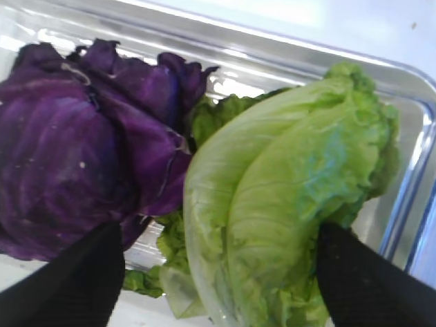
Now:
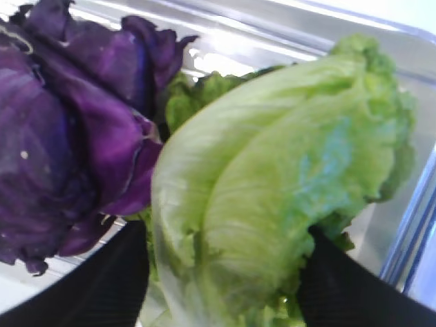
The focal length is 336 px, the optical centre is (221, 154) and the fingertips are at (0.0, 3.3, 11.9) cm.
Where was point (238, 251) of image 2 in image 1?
[260, 238]
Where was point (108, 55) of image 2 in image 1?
[148, 84]
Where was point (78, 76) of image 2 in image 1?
[124, 101]
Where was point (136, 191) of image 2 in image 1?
[169, 195]
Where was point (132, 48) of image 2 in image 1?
[166, 78]
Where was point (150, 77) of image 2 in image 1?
[181, 100]
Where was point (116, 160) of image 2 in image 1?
[153, 168]
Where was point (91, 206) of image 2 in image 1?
[132, 208]
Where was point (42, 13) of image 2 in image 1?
[95, 53]
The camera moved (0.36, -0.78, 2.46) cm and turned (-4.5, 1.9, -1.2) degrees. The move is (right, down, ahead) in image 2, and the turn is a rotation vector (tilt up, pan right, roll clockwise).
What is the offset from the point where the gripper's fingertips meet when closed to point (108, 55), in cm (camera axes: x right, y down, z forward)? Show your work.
Match in image 1: (148, 84)
Lens distortion: small
Corrected for the turn = (148, 84) rotated by (4.5, -1.9, 1.2) degrees = (136, 54)
Parallax in x = 136 - 108 = 28 px
Pixels from centre = 136 - 221 = -85 px
Depth = (focal length × move right - pixels from centre × move ahead) / parallax = (336 × 0.36 - (-85) × 2.46) / 28 = (120.96 - (-209.1)) / 28 = 330.06 / 28 = 11.8 cm
Right of the camera = (x - centre x) × depth / focal length = (108 - 221) × 11.8 / 336 = -4.0 cm
Down from the camera = (y - centre y) × depth / focal length = (55 - 154) × 11.8 / 336 = -3.5 cm
Offset = (right, down, depth) - fingertips = (-4.0, -3.5, 11.8) - (0.0, 3.3, 11.9) = (-4.0, -6.8, -0.1) cm
Is that point where the fingertips would close? no
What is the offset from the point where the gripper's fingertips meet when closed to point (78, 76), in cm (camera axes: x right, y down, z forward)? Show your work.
Match in image 1: (124, 101)
Lens distortion: small
Corrected for the turn = (124, 101) rotated by (4.5, -1.9, 1.2) degrees = (112, 71)
Parallax in x = 112 - 78 = 34 px
Pixels from centre = 112 - 221 = -109 px
Depth = (focal length × move right - pixels from centre × move ahead) / parallax = (336 × 0.36 - (-109) × 2.46) / 34 = (120.96 - (-268.14)) / 34 = 389.1 / 34 = 11.4 cm
Right of the camera = (x - centre x) × depth / focal length = (78 - 221) × 11.4 / 336 = -4.9 cm
Down from the camera = (y - centre y) × depth / focal length = (76 - 154) × 11.4 / 336 = -2.6 cm
Offset = (right, down, depth) - fingertips = (-4.9, -2.6, 11.4) - (0.0, 3.3, 11.9) = (-4.9, -5.9, -0.5) cm
Is that point where the fingertips would close? no
